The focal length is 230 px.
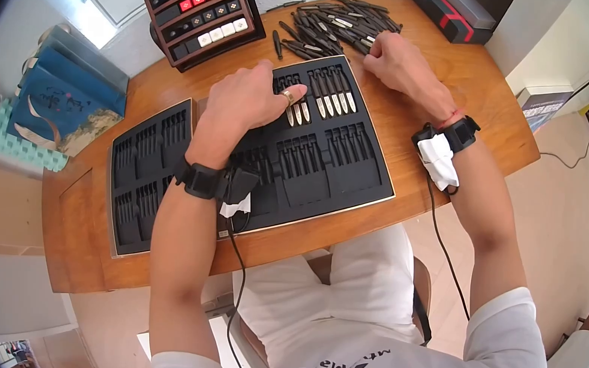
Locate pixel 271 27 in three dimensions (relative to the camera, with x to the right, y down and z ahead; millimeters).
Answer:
(-52, -321, 390)

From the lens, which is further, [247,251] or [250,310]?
[250,310]

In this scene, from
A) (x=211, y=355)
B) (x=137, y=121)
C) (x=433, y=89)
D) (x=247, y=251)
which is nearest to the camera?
(x=211, y=355)

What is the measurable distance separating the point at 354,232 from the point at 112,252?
47.4cm

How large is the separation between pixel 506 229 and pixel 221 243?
409 mm

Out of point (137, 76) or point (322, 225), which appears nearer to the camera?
point (322, 225)

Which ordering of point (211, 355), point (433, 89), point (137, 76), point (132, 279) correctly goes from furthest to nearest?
point (137, 76) → point (132, 279) → point (433, 89) → point (211, 355)

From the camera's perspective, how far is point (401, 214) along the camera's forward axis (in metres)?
0.296

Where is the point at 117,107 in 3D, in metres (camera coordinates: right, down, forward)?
(-0.418, -0.180, 0.399)

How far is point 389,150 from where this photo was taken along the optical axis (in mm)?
311

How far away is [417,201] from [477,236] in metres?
0.109

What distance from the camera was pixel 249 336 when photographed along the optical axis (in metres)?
0.524

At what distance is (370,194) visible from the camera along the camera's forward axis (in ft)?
0.944

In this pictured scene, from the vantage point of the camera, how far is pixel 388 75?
273 mm

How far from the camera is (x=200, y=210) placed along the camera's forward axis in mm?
239

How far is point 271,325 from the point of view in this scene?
45.0cm

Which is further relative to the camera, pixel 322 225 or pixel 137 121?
pixel 137 121

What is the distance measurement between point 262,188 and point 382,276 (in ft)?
1.066

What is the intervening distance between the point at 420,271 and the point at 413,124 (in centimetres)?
39.9

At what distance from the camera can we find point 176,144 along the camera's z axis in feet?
1.155

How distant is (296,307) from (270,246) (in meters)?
0.227

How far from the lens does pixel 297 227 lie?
1.013 feet

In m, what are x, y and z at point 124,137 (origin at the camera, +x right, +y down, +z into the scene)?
(-0.357, -0.099, 0.377)
